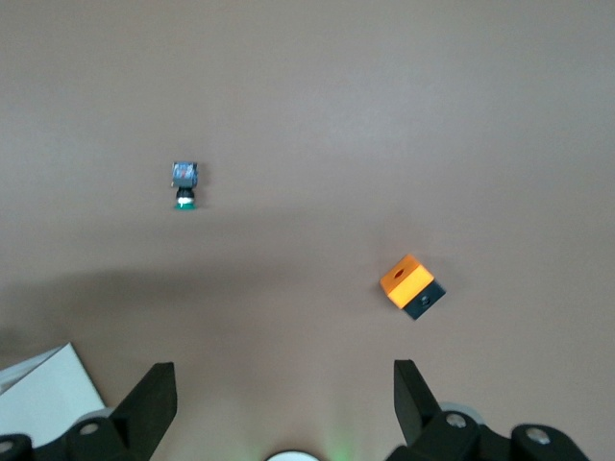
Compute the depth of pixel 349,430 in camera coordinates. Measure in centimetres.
74.4 centimetres
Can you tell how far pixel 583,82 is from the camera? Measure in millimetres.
605 millimetres
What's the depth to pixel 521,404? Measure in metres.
0.728 metres
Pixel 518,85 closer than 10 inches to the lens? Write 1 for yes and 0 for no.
0
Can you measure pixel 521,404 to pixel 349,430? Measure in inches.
13.5 inches
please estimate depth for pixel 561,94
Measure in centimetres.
60.9 centimetres
